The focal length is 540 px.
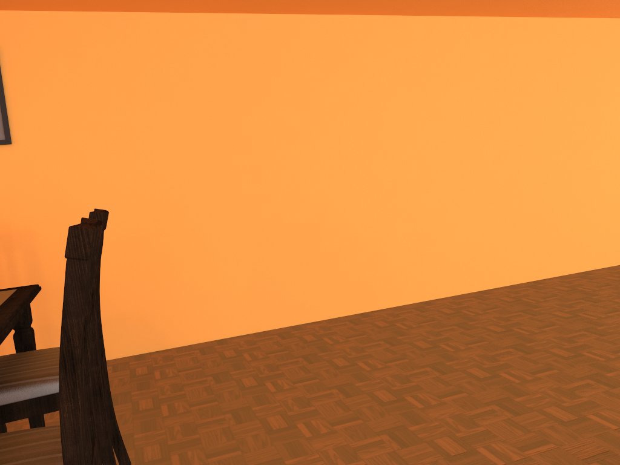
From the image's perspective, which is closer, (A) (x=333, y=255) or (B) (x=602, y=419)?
(B) (x=602, y=419)

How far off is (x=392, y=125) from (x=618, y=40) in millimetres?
1852

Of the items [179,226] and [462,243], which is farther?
[462,243]

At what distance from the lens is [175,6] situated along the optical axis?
262cm

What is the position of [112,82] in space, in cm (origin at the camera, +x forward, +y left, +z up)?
(264, 97, 74)

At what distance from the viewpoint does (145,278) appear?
276 cm

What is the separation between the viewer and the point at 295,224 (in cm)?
301

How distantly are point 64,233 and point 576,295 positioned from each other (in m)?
2.84

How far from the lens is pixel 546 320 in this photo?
2728 millimetres

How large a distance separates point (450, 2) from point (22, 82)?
2248 millimetres

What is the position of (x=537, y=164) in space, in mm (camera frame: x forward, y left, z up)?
(3545, -1505, 446)

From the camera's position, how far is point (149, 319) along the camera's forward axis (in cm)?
278

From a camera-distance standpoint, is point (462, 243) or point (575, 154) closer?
point (462, 243)

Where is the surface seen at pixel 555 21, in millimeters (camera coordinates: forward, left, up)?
(3509, -1605, 1379)

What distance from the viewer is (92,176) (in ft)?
8.67

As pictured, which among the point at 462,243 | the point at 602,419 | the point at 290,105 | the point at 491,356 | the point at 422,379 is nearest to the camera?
the point at 602,419

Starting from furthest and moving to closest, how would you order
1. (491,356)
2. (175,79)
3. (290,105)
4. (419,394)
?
1. (290,105)
2. (175,79)
3. (491,356)
4. (419,394)

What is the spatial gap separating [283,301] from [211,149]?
0.93 metres

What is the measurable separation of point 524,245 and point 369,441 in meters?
2.31

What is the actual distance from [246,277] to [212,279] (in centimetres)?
19

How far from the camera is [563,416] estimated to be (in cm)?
173

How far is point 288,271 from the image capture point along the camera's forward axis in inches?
119

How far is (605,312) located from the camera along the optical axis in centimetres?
277
